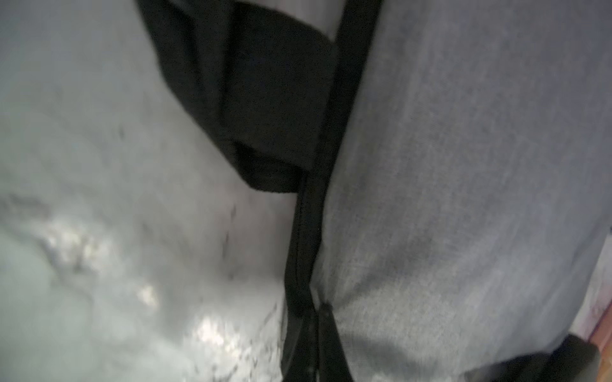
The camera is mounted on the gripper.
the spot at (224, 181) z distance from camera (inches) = 3
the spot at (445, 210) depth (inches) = 3
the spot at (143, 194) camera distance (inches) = 3
